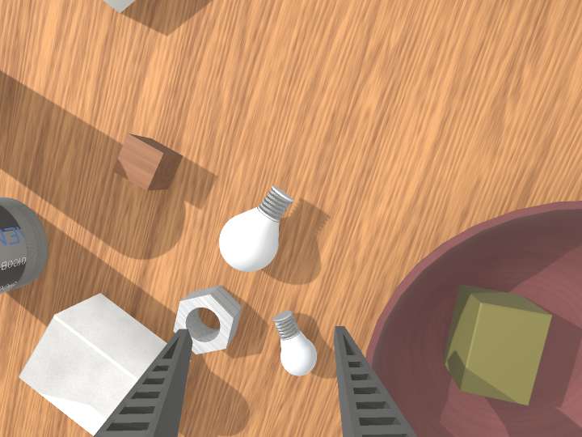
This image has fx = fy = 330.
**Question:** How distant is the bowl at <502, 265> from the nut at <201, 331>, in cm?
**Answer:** 16.9

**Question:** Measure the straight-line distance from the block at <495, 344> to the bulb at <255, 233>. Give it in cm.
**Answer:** 12.1

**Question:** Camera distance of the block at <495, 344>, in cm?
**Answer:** 14.9

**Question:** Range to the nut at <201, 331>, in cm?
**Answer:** 19.8

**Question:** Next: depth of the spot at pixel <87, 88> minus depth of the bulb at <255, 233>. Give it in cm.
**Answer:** 3.4

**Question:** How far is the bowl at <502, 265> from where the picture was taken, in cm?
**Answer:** 17.0

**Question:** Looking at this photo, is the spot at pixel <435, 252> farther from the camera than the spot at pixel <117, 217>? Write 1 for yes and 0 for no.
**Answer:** 0

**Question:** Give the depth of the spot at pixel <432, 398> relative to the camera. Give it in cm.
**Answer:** 18.1

